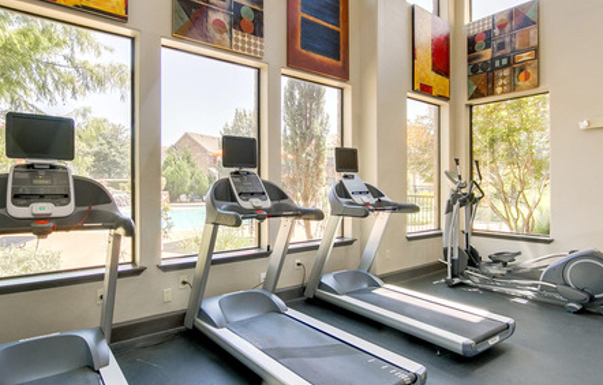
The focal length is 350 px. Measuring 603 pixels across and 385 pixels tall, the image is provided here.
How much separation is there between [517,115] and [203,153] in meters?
4.95

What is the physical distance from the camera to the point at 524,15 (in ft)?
17.7

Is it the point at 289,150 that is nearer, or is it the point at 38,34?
the point at 38,34

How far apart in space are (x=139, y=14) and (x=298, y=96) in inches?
81.3

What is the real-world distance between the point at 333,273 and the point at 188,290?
1.72 m

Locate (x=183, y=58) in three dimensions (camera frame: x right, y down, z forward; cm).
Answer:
(-124, -140, 361)

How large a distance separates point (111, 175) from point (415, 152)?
4.53 meters

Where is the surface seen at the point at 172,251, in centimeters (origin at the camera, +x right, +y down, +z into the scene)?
(-131, 59, 354)

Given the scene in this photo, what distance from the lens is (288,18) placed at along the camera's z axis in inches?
168

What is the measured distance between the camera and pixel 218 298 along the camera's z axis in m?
3.37

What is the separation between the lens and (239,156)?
3.33 m

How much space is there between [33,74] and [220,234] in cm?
223

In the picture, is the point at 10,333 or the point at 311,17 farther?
the point at 311,17

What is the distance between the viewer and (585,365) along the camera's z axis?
2895 mm

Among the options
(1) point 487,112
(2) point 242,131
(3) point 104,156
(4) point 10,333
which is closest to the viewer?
(4) point 10,333

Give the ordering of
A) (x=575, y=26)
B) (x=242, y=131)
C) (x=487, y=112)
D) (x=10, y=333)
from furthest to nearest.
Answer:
(x=487, y=112) → (x=575, y=26) → (x=242, y=131) → (x=10, y=333)

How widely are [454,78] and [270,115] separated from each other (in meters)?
3.82

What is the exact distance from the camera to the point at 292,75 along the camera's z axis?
4.49m

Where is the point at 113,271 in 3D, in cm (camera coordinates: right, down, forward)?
(-139, 57, 257)

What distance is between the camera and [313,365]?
247 cm

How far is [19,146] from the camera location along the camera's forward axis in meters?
2.19

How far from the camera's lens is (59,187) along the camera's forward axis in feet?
7.60

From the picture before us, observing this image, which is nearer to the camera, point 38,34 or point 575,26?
point 38,34
